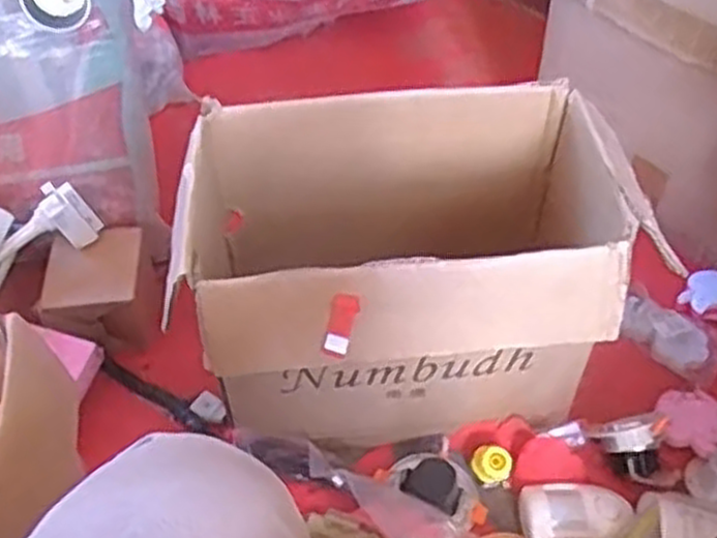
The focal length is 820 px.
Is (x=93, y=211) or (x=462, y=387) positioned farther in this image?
(x=93, y=211)

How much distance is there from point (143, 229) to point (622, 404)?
2.005ft

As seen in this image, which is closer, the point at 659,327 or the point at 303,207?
the point at 303,207

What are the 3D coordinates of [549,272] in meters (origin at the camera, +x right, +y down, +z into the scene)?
(0.153, 0.003, 0.663)

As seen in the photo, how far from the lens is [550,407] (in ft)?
2.806

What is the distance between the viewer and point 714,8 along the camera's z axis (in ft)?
2.580

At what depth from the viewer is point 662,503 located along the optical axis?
78.6cm

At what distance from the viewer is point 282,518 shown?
381mm

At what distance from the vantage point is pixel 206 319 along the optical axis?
650 millimetres

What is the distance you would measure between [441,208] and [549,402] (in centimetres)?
23.6

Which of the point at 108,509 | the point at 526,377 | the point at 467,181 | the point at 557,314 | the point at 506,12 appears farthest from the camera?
the point at 506,12

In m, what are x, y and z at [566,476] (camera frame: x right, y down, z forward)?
(0.211, 0.211, 0.845)

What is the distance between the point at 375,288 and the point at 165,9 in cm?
76.3

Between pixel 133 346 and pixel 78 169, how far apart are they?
0.218 m

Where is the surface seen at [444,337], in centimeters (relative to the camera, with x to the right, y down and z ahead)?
(7.2, 5.8, 69.7)

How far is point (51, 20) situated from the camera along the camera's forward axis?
96.5 centimetres

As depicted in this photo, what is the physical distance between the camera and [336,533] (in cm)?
80.9

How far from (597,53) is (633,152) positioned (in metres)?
0.129

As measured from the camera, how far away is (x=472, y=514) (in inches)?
33.28

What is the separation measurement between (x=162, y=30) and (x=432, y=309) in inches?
30.56

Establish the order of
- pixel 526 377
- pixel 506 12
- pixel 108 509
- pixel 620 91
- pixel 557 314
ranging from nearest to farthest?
pixel 108 509, pixel 557 314, pixel 526 377, pixel 620 91, pixel 506 12

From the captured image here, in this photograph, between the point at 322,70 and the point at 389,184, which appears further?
the point at 322,70

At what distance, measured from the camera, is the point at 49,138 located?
0.953 metres
